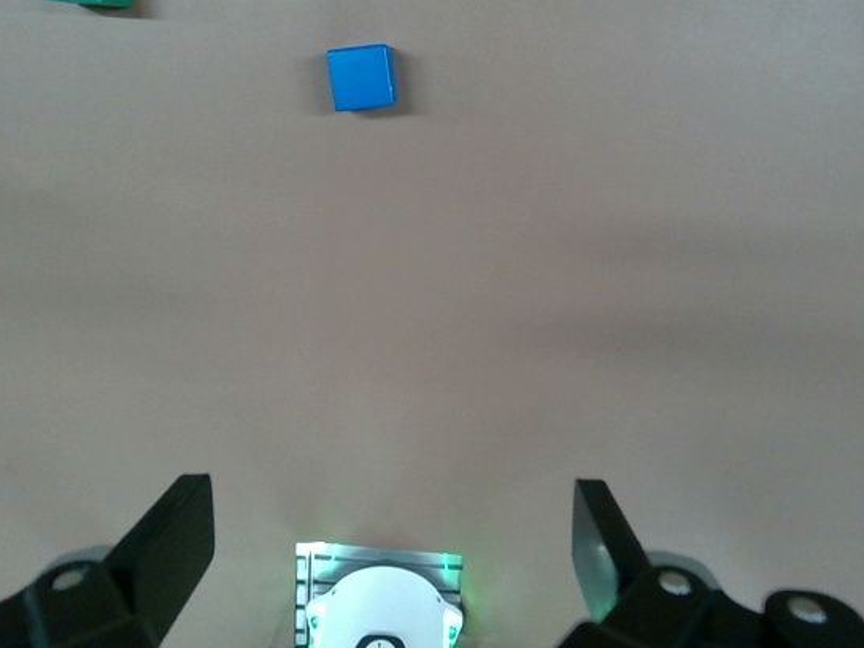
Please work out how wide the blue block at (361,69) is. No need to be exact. approx. 5 centimeters
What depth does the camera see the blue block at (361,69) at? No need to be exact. approx. 50 centimeters
